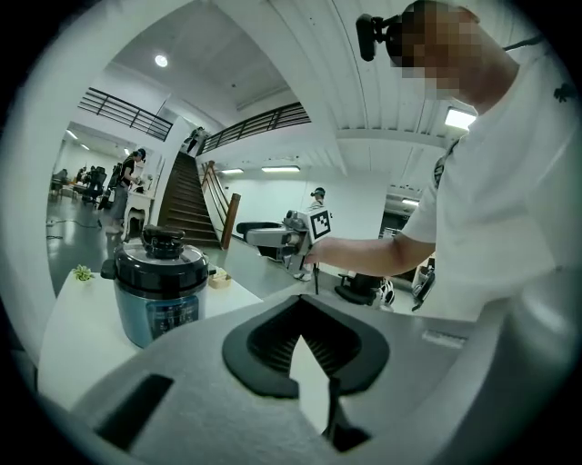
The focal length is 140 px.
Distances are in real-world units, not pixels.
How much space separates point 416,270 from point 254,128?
686.7 centimetres

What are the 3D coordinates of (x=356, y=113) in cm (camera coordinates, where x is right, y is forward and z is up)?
(86.8, 145.6, 163.7)

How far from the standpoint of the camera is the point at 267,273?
7.663ft

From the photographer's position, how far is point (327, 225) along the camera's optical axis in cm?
30.5

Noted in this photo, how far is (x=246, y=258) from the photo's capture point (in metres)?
2.815

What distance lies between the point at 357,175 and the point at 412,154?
1.291 m

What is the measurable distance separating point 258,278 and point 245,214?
113.48 inches

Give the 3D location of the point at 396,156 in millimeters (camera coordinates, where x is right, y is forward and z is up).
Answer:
(1878, 2011, 1374)

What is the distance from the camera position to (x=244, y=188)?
4585mm

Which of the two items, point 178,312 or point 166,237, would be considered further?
point 166,237

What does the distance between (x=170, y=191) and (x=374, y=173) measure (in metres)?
4.024

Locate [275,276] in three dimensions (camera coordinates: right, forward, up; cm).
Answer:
(-33.0, 229.5, -79.4)

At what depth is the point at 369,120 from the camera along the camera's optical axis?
1.499 m

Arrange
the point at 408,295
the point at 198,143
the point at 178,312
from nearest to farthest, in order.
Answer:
the point at 178,312
the point at 408,295
the point at 198,143

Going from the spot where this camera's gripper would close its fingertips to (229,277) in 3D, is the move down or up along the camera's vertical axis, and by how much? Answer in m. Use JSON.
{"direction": "down", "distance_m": 0.197}

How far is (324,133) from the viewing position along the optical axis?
183.0 centimetres

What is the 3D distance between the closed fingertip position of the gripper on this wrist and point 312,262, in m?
0.219

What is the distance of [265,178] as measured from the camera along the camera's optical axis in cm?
419.5

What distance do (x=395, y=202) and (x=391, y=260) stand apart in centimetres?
445.1

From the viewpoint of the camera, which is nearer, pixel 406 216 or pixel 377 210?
pixel 377 210

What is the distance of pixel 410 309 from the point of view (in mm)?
2362

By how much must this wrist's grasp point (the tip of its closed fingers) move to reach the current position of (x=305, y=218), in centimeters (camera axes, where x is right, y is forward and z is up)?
(1.5, 17.6, 7.9)

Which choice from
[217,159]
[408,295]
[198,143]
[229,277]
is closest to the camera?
[229,277]

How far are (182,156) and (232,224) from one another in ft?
12.956

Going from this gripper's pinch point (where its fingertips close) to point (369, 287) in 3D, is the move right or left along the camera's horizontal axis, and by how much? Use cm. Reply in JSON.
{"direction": "right", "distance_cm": 122.4}

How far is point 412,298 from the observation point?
3011mm
